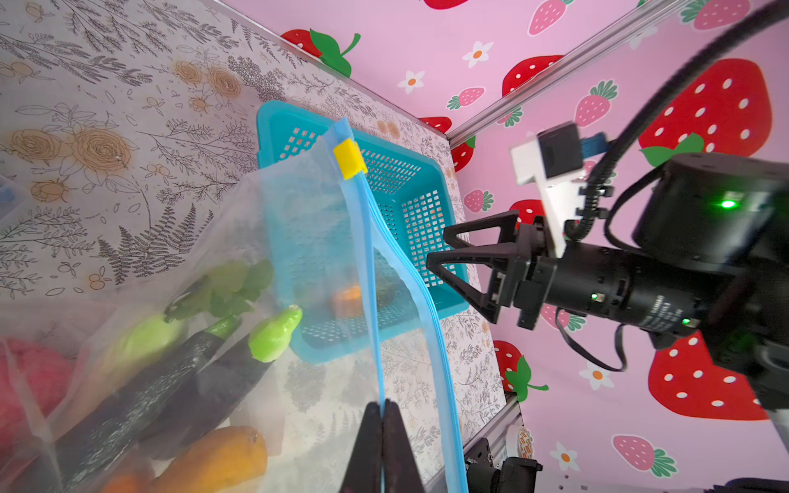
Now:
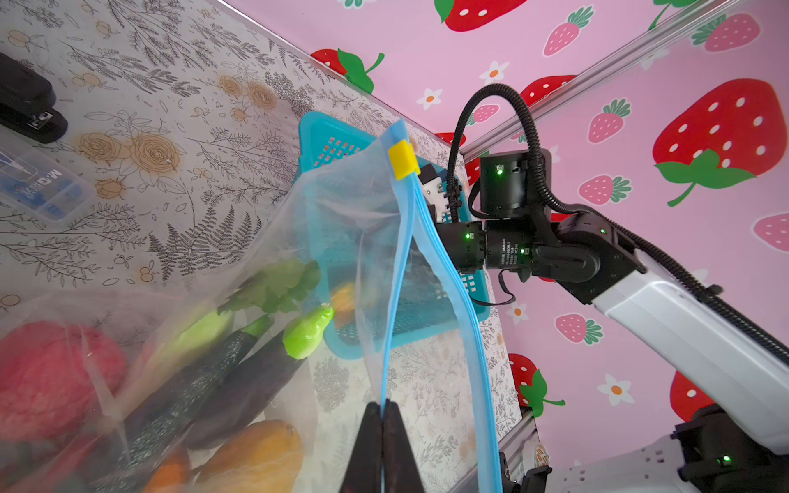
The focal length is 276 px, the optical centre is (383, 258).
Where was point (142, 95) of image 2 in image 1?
[84, 86]
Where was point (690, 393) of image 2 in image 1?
[668, 377]
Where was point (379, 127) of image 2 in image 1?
[358, 114]
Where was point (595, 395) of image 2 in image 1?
[576, 380]
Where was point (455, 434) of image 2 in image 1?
[437, 424]
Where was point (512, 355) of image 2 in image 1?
[497, 342]
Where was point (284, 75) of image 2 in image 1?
[249, 59]
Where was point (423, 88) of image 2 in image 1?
[404, 70]
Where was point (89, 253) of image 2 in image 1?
[28, 262]
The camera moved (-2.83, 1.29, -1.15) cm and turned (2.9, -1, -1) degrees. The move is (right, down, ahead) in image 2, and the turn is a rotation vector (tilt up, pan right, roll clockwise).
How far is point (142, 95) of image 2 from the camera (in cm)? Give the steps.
In image 1: (84, 86)
Lens distortion: small, but non-square pixels can throw off triangulation
Estimated depth ≈ 29.7 cm
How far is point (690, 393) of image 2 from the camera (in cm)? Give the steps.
In image 1: (668, 377)
Lens distortion: small, but non-square pixels can throw off triangulation
Estimated depth ≈ 54.1 cm
